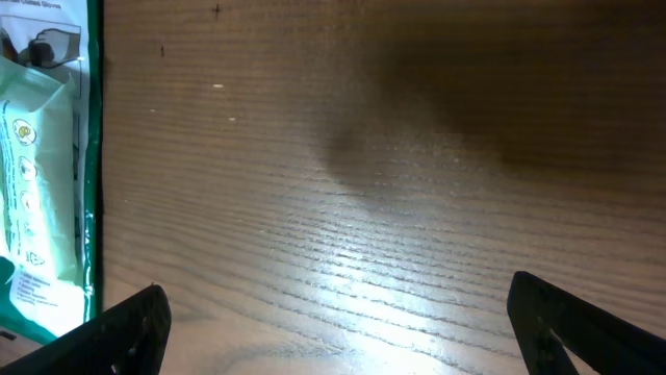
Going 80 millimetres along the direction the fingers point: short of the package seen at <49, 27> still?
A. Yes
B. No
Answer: A
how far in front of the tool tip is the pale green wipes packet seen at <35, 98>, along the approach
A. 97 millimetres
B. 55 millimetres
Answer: A
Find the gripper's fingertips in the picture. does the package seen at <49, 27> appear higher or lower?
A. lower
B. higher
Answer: B
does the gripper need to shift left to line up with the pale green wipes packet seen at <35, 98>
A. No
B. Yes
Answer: B
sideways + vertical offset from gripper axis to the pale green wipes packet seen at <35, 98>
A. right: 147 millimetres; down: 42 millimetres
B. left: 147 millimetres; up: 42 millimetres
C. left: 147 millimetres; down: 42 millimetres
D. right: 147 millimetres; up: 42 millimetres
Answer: B
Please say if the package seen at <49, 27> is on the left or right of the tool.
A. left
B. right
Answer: A
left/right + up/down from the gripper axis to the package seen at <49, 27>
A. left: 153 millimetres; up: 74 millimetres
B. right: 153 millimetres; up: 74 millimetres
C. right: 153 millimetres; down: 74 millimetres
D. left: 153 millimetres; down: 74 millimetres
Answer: A
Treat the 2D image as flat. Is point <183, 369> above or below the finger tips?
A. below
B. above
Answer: A
